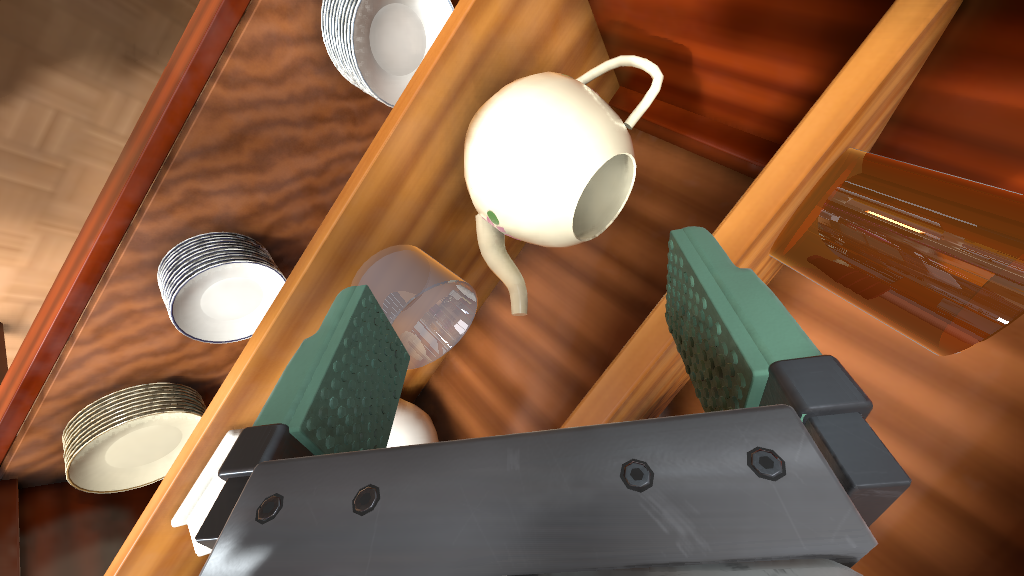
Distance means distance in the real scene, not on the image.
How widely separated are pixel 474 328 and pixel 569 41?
0.354m

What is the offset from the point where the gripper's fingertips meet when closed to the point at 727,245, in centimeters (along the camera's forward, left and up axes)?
(4.1, -9.3, 2.4)

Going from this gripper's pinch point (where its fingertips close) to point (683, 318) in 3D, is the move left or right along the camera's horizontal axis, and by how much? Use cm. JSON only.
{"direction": "right", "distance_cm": 4.7}

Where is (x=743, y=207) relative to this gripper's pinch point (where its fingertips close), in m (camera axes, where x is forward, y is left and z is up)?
(0.041, -0.100, 0.041)

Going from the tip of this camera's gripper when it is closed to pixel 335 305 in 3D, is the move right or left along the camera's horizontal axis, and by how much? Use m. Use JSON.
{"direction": "left", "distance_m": 0.058}

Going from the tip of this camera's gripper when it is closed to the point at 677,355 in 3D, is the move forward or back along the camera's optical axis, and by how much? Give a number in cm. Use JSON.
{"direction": "forward", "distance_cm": 8.5}

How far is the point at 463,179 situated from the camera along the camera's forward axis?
0.382m

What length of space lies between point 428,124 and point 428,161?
0.032 meters

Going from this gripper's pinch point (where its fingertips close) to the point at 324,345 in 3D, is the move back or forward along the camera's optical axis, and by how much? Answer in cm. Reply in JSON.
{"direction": "back", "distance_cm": 2.6}

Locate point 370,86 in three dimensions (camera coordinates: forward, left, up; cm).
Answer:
(47.6, 17.4, 24.8)

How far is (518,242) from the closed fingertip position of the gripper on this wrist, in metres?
0.384

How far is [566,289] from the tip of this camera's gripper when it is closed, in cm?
35.7

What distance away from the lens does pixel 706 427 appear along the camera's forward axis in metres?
0.060

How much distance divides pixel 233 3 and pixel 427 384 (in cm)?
52.1

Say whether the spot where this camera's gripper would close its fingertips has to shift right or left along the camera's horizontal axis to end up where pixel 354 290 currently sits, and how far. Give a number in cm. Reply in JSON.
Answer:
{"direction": "left", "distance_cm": 5.4}

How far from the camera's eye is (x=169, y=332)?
0.593 meters

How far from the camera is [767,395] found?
75mm

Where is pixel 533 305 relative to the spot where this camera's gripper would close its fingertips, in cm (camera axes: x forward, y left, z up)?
(36.9, -2.4, -1.8)

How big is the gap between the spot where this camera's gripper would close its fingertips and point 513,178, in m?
0.181

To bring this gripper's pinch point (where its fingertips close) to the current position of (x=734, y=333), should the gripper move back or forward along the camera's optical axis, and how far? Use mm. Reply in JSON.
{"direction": "back", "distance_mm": 51}
